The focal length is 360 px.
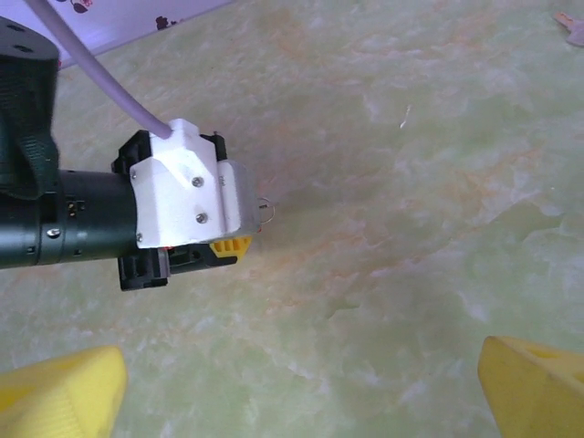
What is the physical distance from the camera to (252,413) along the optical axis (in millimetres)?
279

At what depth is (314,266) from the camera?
312mm

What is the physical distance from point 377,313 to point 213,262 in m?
0.13

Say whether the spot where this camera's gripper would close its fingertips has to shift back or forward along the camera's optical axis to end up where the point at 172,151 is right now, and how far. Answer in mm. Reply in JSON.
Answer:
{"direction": "forward", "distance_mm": 88}

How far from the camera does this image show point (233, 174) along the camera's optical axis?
19.0 cm

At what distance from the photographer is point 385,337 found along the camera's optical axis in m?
0.27

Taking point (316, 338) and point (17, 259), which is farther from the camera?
point (316, 338)

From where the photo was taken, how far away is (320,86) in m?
0.41

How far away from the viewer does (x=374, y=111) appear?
360 mm

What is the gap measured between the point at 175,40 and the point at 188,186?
50.1 centimetres

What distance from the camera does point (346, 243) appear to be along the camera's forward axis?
12.21 inches

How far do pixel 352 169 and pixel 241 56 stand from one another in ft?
0.88

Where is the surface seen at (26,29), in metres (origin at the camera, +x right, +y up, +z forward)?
(-0.125, 0.088, 0.164)

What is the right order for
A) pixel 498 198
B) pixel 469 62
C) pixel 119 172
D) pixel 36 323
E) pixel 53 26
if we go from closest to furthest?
1. pixel 53 26
2. pixel 119 172
3. pixel 498 198
4. pixel 469 62
5. pixel 36 323

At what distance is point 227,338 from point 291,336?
0.06 metres

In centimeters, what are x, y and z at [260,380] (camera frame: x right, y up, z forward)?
(-2.8, -13.1, 28.7)

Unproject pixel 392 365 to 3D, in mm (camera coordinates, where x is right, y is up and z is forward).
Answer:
(71, -105, 255)

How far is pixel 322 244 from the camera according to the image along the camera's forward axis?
1.047ft

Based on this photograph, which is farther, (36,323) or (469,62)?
(36,323)

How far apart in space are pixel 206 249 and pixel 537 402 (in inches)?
8.23

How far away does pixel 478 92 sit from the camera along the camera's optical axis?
1.061ft

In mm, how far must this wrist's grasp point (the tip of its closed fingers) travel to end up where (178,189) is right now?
128

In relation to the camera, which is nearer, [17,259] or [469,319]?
[17,259]

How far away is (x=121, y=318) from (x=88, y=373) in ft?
1.08

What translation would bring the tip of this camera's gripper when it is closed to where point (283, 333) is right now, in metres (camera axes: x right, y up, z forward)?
(-0.011, -0.059, 0.204)

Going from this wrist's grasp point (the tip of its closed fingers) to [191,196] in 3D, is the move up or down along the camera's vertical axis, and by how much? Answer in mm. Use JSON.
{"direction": "up", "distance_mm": 49}

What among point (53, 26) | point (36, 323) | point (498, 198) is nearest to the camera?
point (53, 26)
